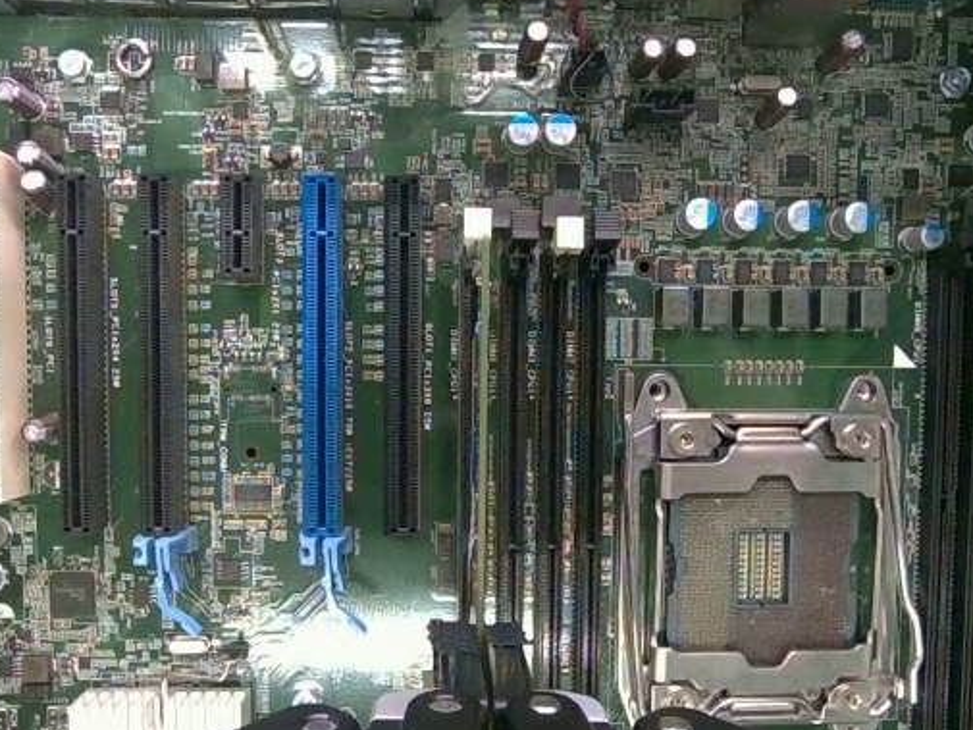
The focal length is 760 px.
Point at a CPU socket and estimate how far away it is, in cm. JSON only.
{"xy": [767, 611], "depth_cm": 20.2}
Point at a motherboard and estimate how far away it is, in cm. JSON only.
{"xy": [330, 341], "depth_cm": 19.3}
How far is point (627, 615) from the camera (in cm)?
20.2
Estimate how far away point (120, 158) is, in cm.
19.5
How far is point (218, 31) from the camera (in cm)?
19.4
